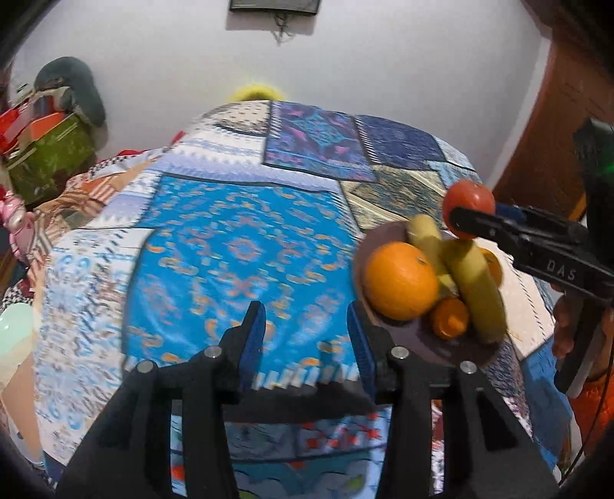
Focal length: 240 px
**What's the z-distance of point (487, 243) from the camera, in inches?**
Around 12 inches.

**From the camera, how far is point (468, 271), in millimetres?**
Around 179 millimetres.

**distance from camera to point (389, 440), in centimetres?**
Around 4 centimetres.

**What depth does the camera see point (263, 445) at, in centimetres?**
Around 11 centimetres.

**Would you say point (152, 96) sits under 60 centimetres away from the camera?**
No.

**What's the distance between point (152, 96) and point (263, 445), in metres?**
Around 1.38 metres.

